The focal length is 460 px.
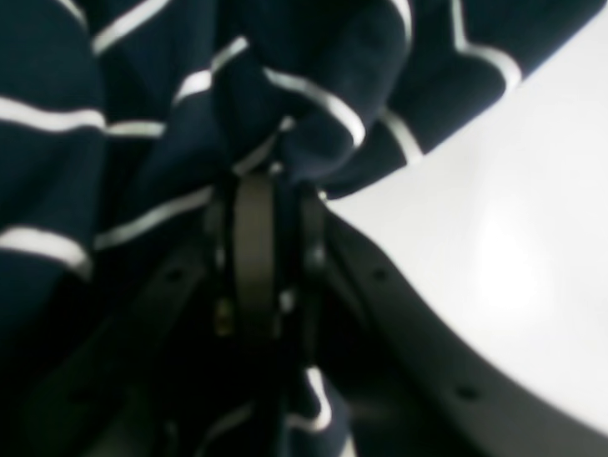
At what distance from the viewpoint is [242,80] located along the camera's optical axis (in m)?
0.120

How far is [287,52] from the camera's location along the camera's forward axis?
4.73 inches

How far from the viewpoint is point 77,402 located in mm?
58

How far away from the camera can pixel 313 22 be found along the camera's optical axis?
12.0cm

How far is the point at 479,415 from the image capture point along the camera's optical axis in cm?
5.6

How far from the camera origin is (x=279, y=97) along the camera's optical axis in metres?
0.120

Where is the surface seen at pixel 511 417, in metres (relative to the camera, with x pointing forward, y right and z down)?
(0.056, 0.025, 0.023)

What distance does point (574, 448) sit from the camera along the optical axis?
0.053 meters

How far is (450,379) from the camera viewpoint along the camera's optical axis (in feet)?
0.202

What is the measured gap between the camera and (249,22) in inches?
4.70
